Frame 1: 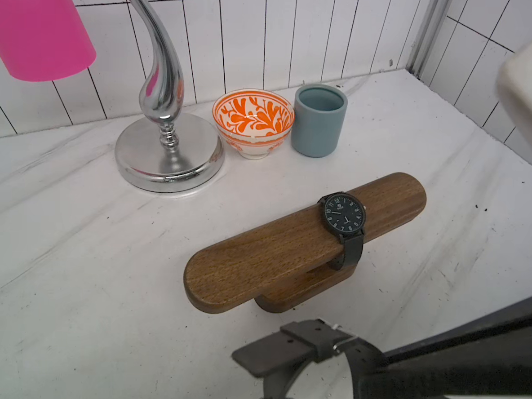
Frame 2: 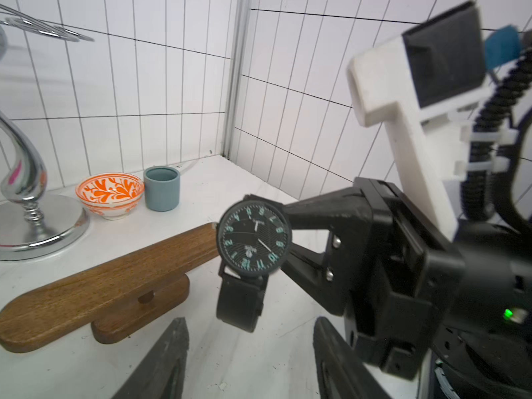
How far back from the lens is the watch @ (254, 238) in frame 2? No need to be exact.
The range from the camera to the watch @ (254, 238) in frame 2 is 4 in.

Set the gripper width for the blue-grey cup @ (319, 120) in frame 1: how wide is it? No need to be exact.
The estimated width of the blue-grey cup @ (319, 120) in frame 1 is 3 in.

